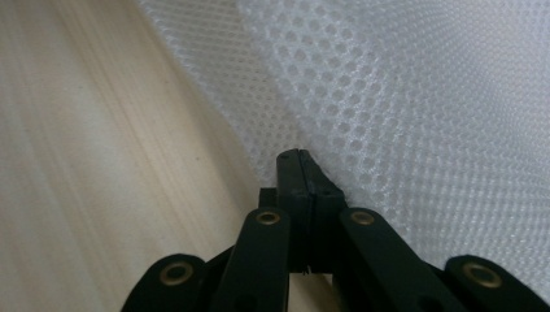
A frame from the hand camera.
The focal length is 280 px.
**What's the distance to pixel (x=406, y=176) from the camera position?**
9.2 cm

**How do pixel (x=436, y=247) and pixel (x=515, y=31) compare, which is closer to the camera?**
pixel (x=436, y=247)

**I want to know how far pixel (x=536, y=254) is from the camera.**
10.3 cm

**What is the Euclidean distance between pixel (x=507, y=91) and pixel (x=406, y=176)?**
7.2 cm

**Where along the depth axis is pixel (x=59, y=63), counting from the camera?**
11.4 cm

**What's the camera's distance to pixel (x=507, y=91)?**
12.0 cm

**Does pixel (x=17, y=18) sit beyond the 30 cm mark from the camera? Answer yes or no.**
no

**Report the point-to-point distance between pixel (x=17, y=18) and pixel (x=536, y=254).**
22.2 cm

